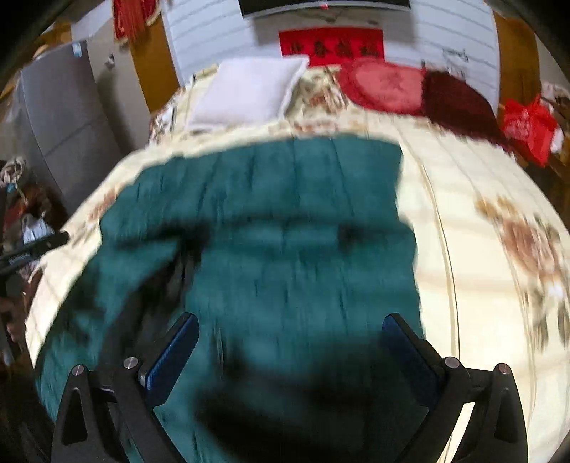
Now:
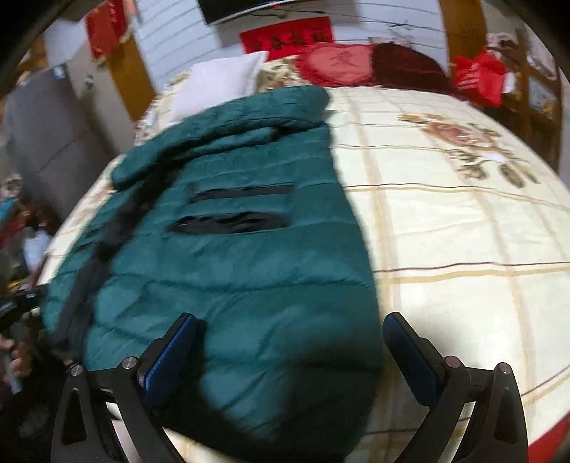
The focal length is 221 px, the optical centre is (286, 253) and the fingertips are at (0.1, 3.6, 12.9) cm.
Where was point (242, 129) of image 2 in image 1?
[292, 218]
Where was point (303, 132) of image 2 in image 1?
[382, 245]
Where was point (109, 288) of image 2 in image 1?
out of view
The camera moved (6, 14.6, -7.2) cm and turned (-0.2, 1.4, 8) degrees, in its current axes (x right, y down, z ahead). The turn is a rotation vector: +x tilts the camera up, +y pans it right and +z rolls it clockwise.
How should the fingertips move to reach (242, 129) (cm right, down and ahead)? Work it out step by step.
Match in image 1: (292, 218)
Lens distortion: too large to triangulate
Depth: about 27.4 cm
Right of the camera: about -6.2 cm
Down from the camera: about -17.5 cm
Offset = (right, down, depth) - fingertips = (-6.2, -17.5, 27.4) - (0.1, 3.6, 12.9) = (-6.3, -21.1, 14.5) cm
Between the fingers? no
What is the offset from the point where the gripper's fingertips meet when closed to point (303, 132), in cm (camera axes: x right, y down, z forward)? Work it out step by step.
Match in image 1: (382, 245)
Lens distortion: too large to triangulate
Depth: about 27.1 cm
Right of the camera: about 2.3 cm
Down from the camera: about -16.6 cm
Offset = (right, down, depth) - fingertips = (2.3, -16.6, 27.1) - (0.1, 3.6, 12.9) = (2.2, -20.2, 14.2) cm
Between the fingers? no
